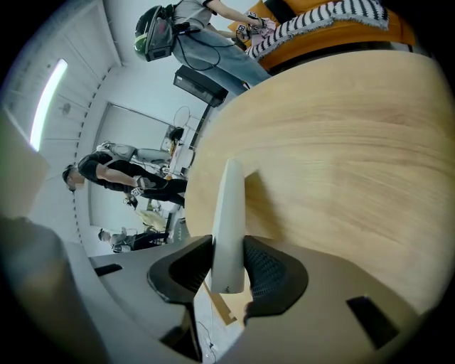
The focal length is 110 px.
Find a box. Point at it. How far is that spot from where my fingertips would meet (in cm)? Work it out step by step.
Where the fingertips would meet: pixel (220, 233), depth ≈ 10.7 cm
Box: pixel (229, 207), depth ≈ 10.9 cm
Ahead = object depth - fingertip depth = 10.9 - 10.7 = 0.2 cm
Right of the fingertips ≈ 0.9 cm
Down from the fingertips ≈ -2.9 cm
Distance = √(ahead² + right² + down²) = √(0.2² + 0.9² + (-2.9)²) = 3.0 cm
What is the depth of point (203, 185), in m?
0.329
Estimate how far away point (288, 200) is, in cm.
11.7
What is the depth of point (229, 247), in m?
0.090
